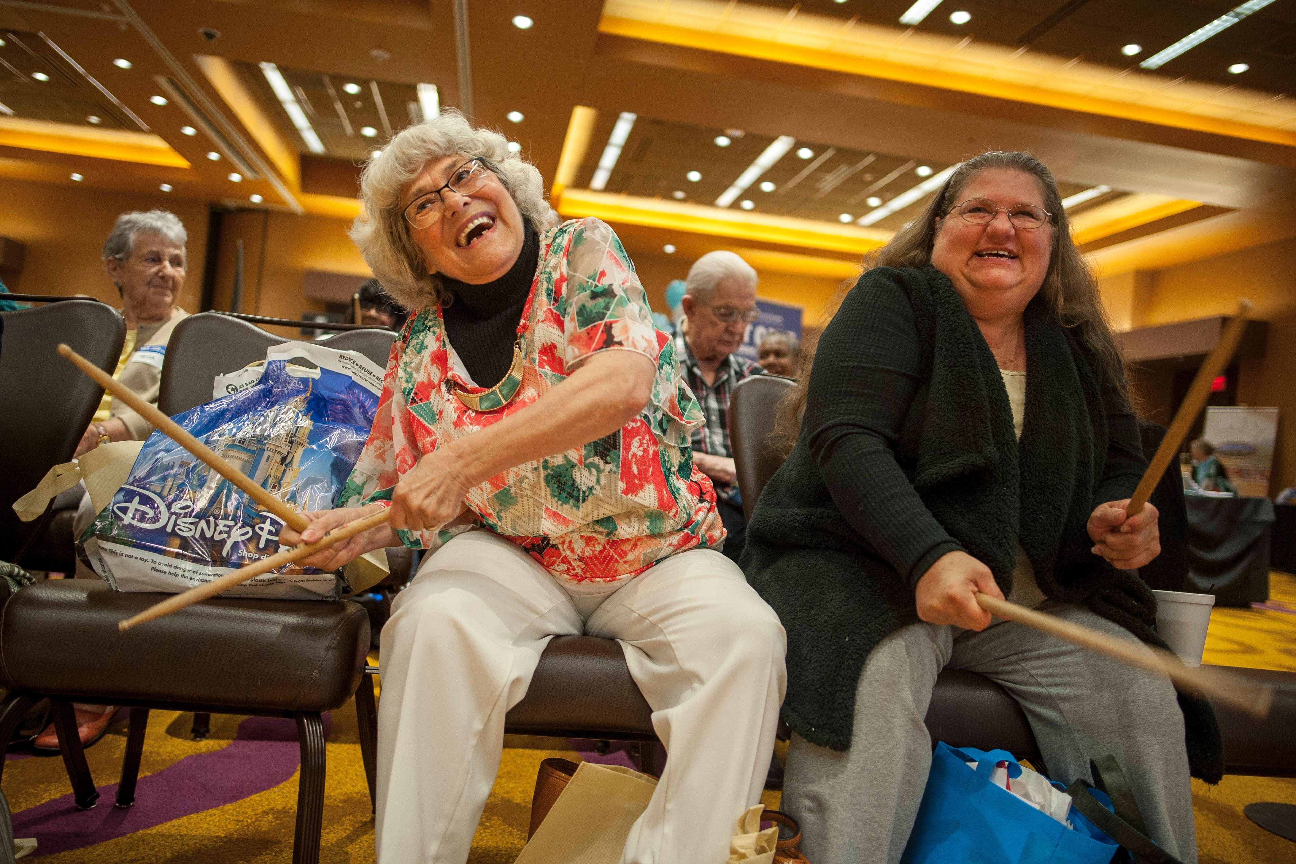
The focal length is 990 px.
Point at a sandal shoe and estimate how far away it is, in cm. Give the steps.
Location: (83, 729)
Opposite edges: (31, 745), (115, 717)
Span in pixels = sqrt((115 - 31)^2 + (745 - 717)^2) = 89 px
Actual span: about 17.0 cm
Distance = focal length * actual span / span in pixels = 990 * 17.0 / 89 = 189.1 cm
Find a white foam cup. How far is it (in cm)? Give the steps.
Location: (1183, 622)
Opposite edges: (1176, 591), (1195, 666)
Span in pixels = sqrt((1195 - 1176)^2 + (666 - 591)^2) = 77 px
Actual span: about 10.8 cm
Distance = focal length * actual span / span in pixels = 990 * 10.8 / 77 = 138.9 cm
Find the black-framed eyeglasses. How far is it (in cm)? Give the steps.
Location: (992, 210)
Opposite edges: (950, 209), (1051, 216)
Span in pixels = sqrt((1051 - 950)^2 + (216 - 209)^2) = 101 px
Actual span: about 14.7 cm
Distance = focal length * actual span / span in pixels = 990 * 14.7 / 101 = 144.1 cm
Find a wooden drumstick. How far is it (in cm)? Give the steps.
Location: (1139, 657)
Opposite edges: (976, 597), (1271, 703)
Span in pixels = sqrt((1271 - 976)^2 + (703 - 597)^2) = 313 px
Actual span: about 31.7 cm
Distance = focal length * actual span / span in pixels = 990 * 31.7 / 313 = 100.3 cm
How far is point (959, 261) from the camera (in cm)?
144.4
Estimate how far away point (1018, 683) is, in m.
1.319
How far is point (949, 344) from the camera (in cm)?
134.8
